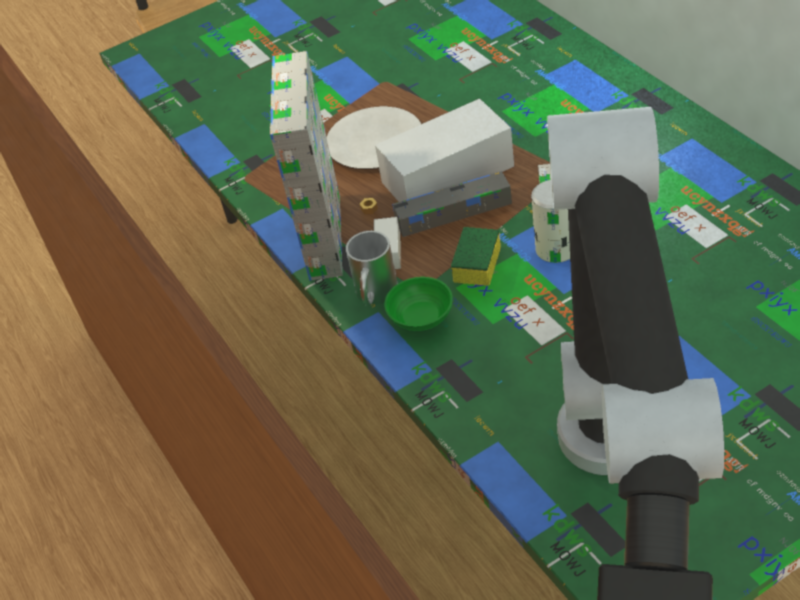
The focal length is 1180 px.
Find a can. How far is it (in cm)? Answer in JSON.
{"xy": [549, 226], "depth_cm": 180.1}
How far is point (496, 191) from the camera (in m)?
1.94
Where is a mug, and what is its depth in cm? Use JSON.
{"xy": [371, 266], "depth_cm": 179.0}
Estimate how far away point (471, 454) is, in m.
1.62
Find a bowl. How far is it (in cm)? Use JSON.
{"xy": [418, 303], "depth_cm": 183.3}
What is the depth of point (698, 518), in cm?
150.4
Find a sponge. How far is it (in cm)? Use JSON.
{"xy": [476, 256], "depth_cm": 183.7}
